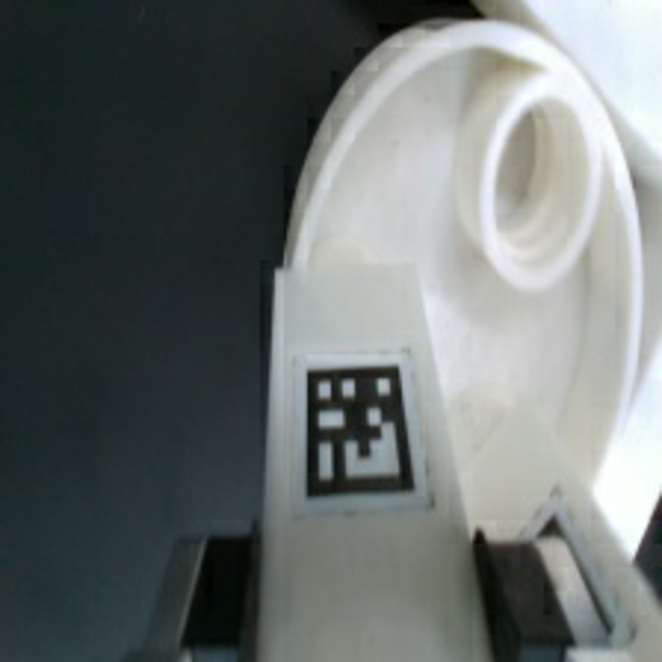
> Am I right that the leg at pixel [362, 415] is closer to the camera than the round rimmed seat at pixel [444, 208], or not?
Yep.
> The spot at [193, 107] is how far from the camera?
About 13.4 cm.
> So how far away from us is the raised round socket at pixel [551, 172] in this picture?
About 13.3 cm.
> Let me know the depth of the spot at [196, 291].
About 14.4 cm.
> Depth of the spot at [450, 36] from the viewer?
About 10.9 cm.
> Say the depth of the spot at [104, 291].
About 14.1 cm.
> So how far is the spot at [196, 291] from the raised round socket at pixel [551, 172]?
About 10.6 cm.
> How much more distant from the viewpoint is the spot at [93, 155] than the spot at [604, 580]?
About 3.0 cm.
